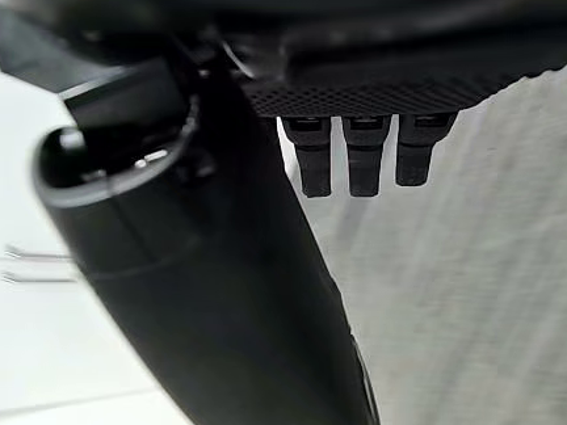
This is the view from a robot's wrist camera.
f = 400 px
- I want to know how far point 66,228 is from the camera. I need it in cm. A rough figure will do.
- It's roughly 5 cm from the lens.
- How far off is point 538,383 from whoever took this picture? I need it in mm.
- Maybe 534 mm.
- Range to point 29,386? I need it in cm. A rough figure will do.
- Depth: 97 cm.
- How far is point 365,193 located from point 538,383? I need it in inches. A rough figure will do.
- Estimated: 22 in.
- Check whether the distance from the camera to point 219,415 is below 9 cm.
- Yes
